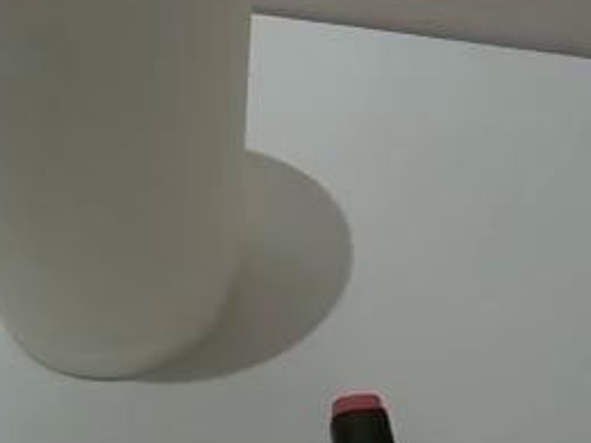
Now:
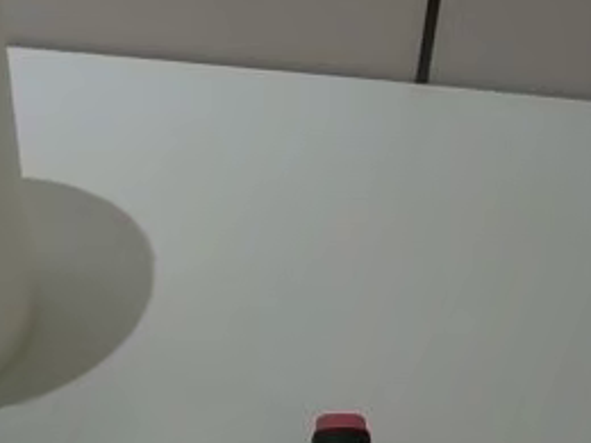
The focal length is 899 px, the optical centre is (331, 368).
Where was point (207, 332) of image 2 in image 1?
[403, 317]
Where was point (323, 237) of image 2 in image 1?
[521, 224]
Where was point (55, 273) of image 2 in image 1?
[253, 247]
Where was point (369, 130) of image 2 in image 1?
[569, 112]
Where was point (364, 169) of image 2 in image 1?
[564, 154]
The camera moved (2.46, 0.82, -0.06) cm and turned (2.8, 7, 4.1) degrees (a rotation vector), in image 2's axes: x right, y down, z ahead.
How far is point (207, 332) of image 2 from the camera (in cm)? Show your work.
In image 1: (403, 317)
Lens distortion: small
Corrected for the turn = (403, 317) rotated by (-2.8, -7, -4.1) degrees = (291, 360)
Parallax in x = 291 − 207 = 84 px
Pixels from centre = 291 − 331 = -40 px
Depth = (focal length × move right − pixels from centre × move ahead) ÷ parallax = (899 × 2.46 − (-40) × (-0.06)) ÷ 84 = (2211.54 − 2.4) ÷ 84 = 2209.14 ÷ 84 = 26.3 cm
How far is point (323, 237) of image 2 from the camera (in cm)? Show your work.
In image 1: (521, 224)
Lens distortion: small
Corrected for the turn = (521, 224) rotated by (-2.8, -7, -4.1) degrees = (399, 262)
Parallax in x = 399 − 323 = 76 px
Pixels from centre = 399 − 331 = 68 px
Depth = (focal length × move right − pixels from centre × move ahead) ÷ parallax = (899 × 2.46 − 68 × (-0.06)) ÷ 76 = (2211.54 − (-4.08)) ÷ 76 = 2215.62 ÷ 76 = 29.2 cm
